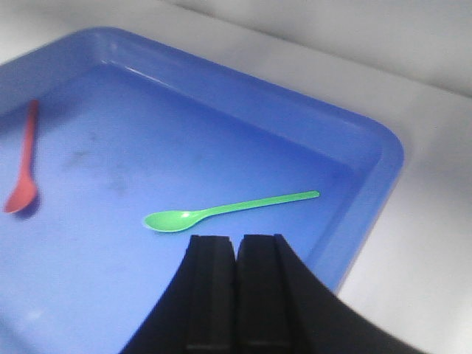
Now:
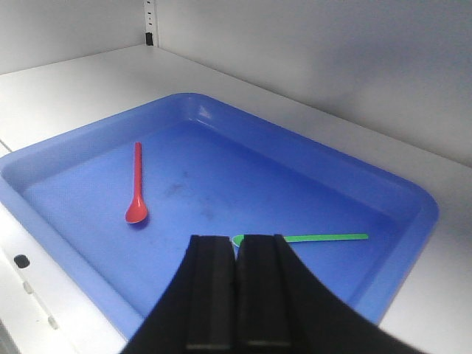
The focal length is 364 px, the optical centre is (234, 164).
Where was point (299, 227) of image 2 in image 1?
[236, 192]
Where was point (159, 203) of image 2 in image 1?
[55, 179]
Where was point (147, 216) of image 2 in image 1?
[35, 199]
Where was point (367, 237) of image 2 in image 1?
[318, 194]
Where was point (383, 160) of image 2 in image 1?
[340, 92]
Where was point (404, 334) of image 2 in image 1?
hidden
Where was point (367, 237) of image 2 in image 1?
[318, 195]
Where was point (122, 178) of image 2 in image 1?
[7, 151]
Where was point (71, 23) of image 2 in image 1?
out of view
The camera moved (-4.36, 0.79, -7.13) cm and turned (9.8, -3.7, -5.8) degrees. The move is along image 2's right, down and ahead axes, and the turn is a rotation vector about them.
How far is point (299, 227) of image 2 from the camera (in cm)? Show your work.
In image 1: (236, 192)
Lens distortion: small
Without the rotation = (236, 192) rotated by (-9.8, 3.7, 5.8) degrees = (254, 257)
Parallax in x = 254 - 299 = -45 px
Pixels from centre = 254 - 234 = 20 px
Depth = (focal length * move right - pixels from centre * move ahead) / parallax = (364 * (-4.36) - 20 * (-7.13)) / (-45) = (-1587.04 - (-142.6)) / (-45) = -1444.44 / (-45) = 32.1 cm
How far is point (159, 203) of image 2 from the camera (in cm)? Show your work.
In image 1: (55, 179)
Lens distortion: small
Without the rotation = (55, 179) rotated by (-9.8, 3.7, 5.8) degrees = (77, 224)
Parallax in x = 77 - 159 = -82 px
Pixels from centre = 77 - 234 = -157 px
Depth = (focal length * move right - pixels from centre * move ahead) / parallax = (364 * (-4.36) - (-157) * (-7.13)) / (-82) = (-1587.04 - 1119.41) / (-82) = -2706.45 / (-82) = 33.0 cm
